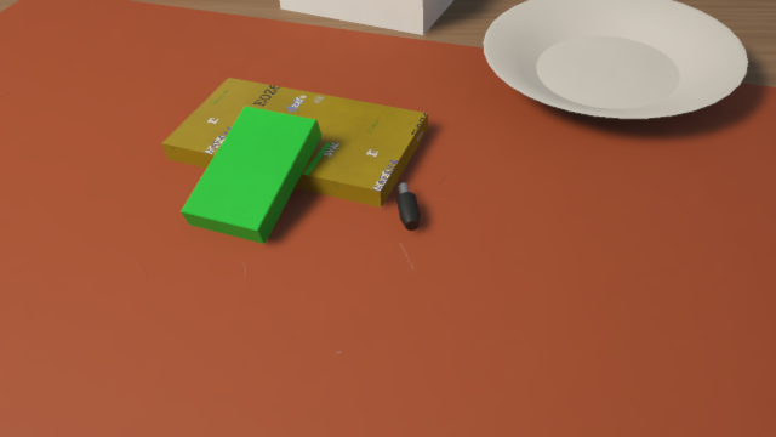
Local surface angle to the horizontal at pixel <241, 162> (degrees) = 14
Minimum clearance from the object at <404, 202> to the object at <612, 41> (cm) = 9
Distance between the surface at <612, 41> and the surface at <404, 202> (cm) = 21
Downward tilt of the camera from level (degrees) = 42
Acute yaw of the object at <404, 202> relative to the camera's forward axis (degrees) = 4
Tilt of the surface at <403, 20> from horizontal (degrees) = 90
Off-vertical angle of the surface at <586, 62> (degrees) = 90
